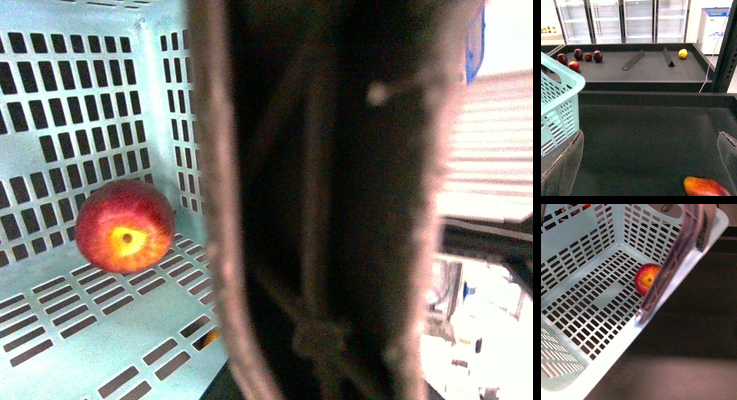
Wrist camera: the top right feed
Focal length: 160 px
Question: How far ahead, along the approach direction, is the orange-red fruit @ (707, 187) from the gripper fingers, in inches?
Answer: 7.0 in

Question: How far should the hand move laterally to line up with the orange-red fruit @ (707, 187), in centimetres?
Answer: right 17.7 cm

